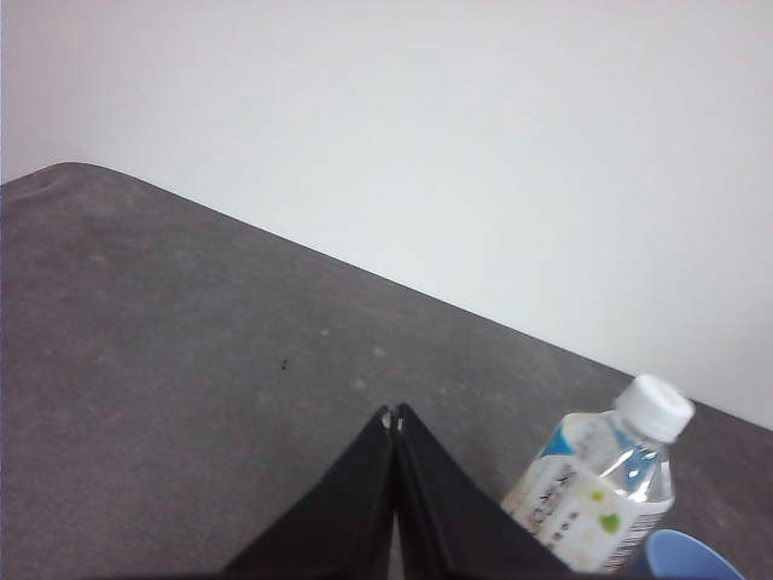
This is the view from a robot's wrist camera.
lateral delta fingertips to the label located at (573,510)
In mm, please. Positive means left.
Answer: -85
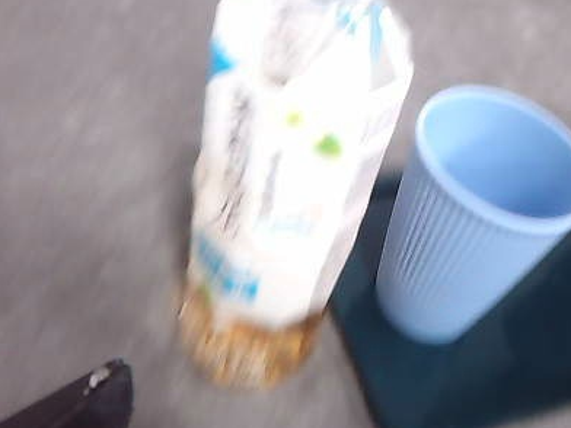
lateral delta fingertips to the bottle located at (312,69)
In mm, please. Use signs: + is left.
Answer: 20
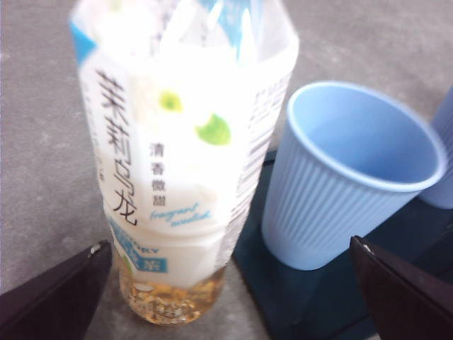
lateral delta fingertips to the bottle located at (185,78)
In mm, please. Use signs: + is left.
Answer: 12
